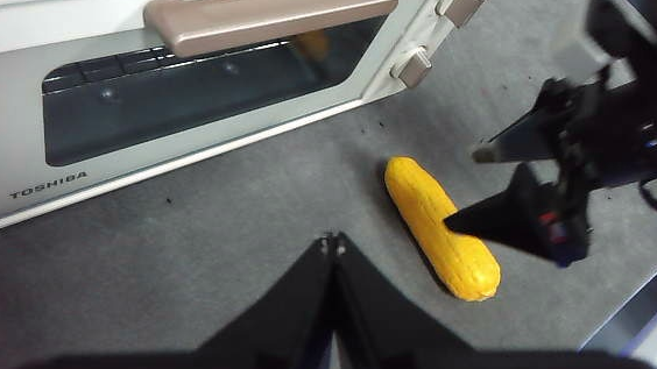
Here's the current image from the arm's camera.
- distance from fingertips to the beige handle at column 196, row 27 (centimeters)? Leave out the unit.
= 14.0
